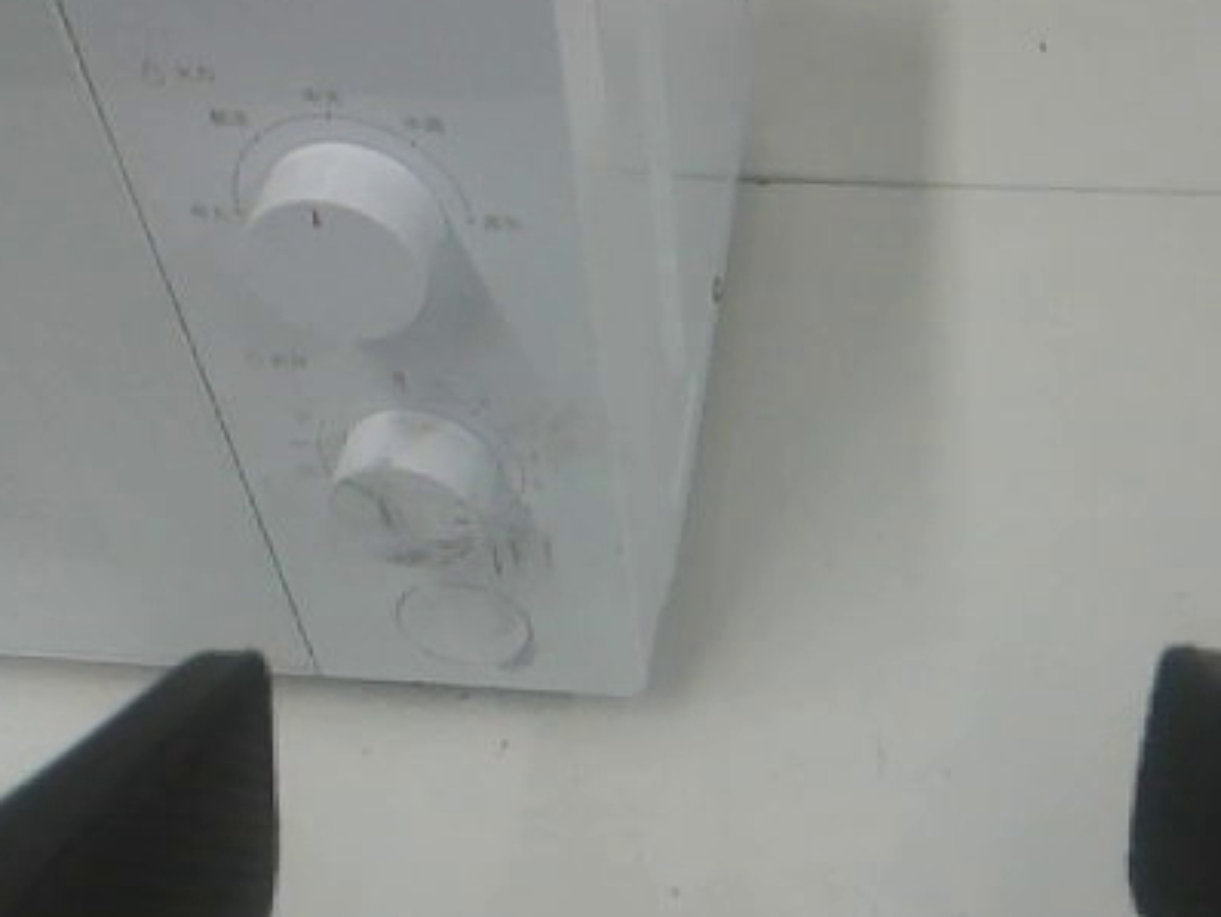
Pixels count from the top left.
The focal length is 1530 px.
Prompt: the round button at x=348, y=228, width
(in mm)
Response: approximately 34 millimetres

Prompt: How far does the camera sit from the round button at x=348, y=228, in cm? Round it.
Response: approximately 29 centimetres

